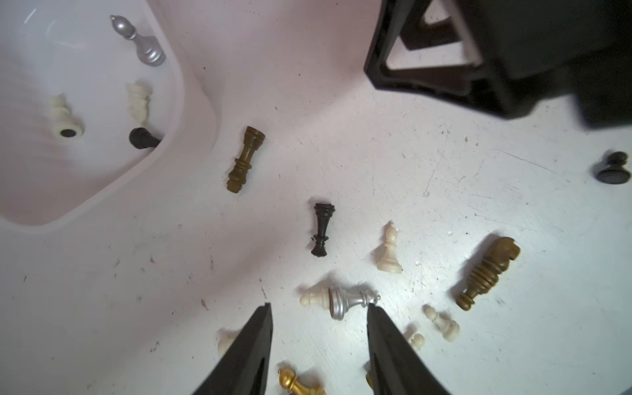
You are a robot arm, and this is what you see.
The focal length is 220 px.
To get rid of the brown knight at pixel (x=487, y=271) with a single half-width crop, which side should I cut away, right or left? right
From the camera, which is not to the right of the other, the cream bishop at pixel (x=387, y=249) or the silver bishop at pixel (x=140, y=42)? the silver bishop
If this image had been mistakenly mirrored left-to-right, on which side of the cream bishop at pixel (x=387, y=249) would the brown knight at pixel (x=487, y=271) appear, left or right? left
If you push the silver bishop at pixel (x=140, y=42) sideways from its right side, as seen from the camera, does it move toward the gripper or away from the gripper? away from the gripper
